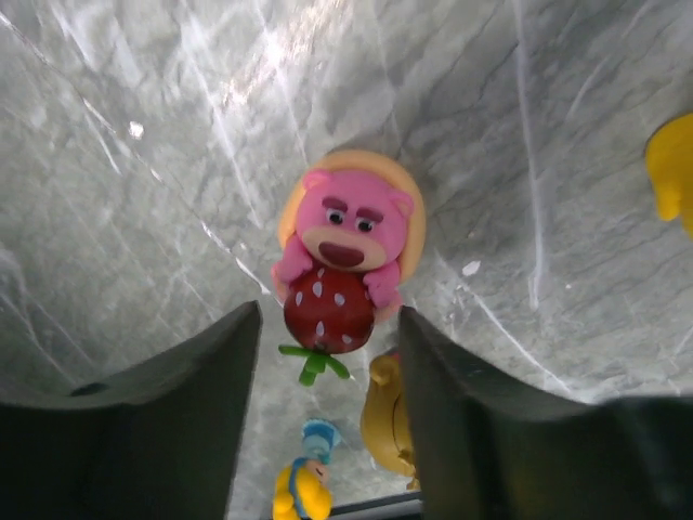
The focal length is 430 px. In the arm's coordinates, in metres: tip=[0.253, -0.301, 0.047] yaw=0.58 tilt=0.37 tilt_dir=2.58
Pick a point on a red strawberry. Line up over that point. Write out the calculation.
Red strawberry: pixel (328, 306)
Going straight down, the gripper lands at: (328, 313)
Gap right in the image ≈ 0.003 m
Gap up in the image ≈ 0.014 m
Image right, in the arm's axes = (cos(yaw), sin(yaw)) = (cos(0.58), sin(0.58)) = (0.836, 0.548)
Image up, in the arm's axes = (-sin(yaw), cos(yaw)) = (-0.548, 0.836)
Move = gap right × image right + gap up × image up = 0.003 × (0.836, 0.548) + 0.014 × (-0.548, 0.836) = (-0.005, 0.013) m
Target = tip + move = (0.253, -0.301) + (-0.005, 0.013) = (0.248, -0.288) m
Distance to move = √((-0.005)² + 0.013²) = 0.014 m
Lined up before the move (within 0.02 m)? 0.014 < 0.02, so yes
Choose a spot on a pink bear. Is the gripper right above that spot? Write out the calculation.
Pink bear: pixel (352, 217)
Going straight down, the gripper lands at: (328, 313)
Gap right in the image ≈ 0.008 m
Gap up in the image ≈ 0.038 m
Image right, in the arm's axes = (cos(yaw), sin(yaw)) = (cos(0.58), sin(0.58)) = (0.836, 0.548)
Image up, in the arm's axes = (-sin(yaw), cos(yaw)) = (-0.548, 0.836)
Move = gap right × image right + gap up × image up = 0.008 × (0.836, 0.548) + 0.038 × (-0.548, 0.836) = (-0.014, 0.036) m
Target = tip + move = (0.253, -0.301) + (-0.014, 0.036) = (0.239, -0.265) m
Distance to move = √((-0.014)² + 0.036²) = 0.039 m
Lined up (within 0.02 m)? 0.039 ≥ 0.02, so no
